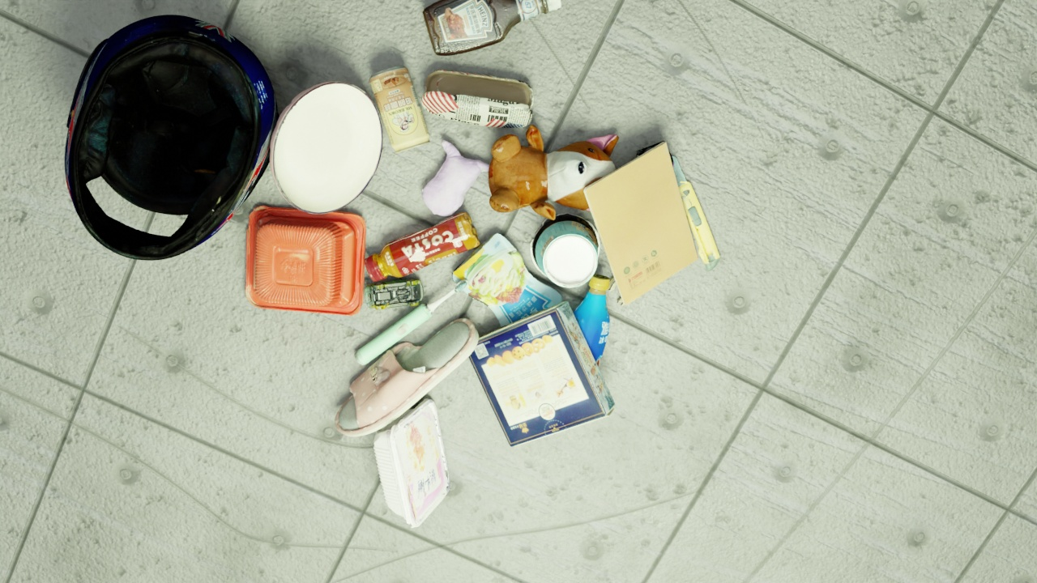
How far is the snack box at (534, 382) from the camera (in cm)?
114.9
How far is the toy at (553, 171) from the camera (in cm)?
109.1
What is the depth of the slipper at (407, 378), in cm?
116.3
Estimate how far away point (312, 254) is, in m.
1.093
